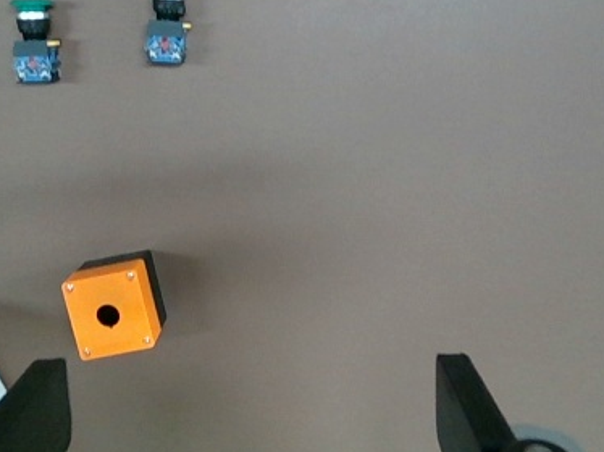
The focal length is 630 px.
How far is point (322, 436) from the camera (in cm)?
66.2
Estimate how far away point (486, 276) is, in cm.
63.9
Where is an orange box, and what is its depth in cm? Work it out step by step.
Position in the image: (113, 294)
Edges: (103, 259), (125, 352)
Span in pixels = √((125 - 103)² + (352 - 259)²) = 96 px
True span ≈ 9.0 cm
Distance from the camera = focal length · true span / span in pixels = 630 · 9.0 / 96 = 59.1 cm
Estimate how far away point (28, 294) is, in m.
0.639
